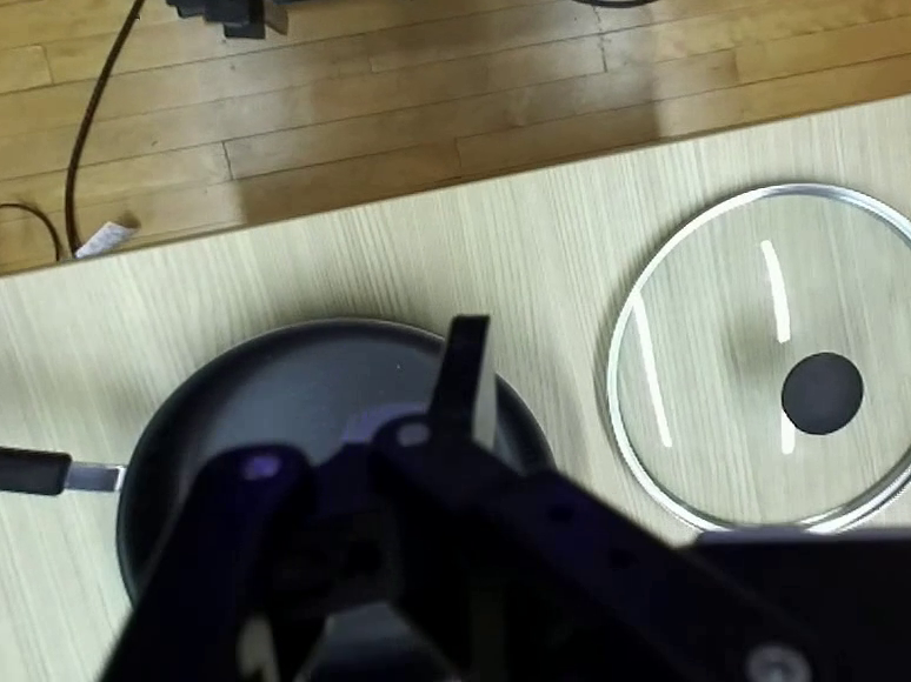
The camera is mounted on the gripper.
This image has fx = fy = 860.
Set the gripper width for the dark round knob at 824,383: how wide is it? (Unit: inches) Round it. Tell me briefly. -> Just about 2 in.
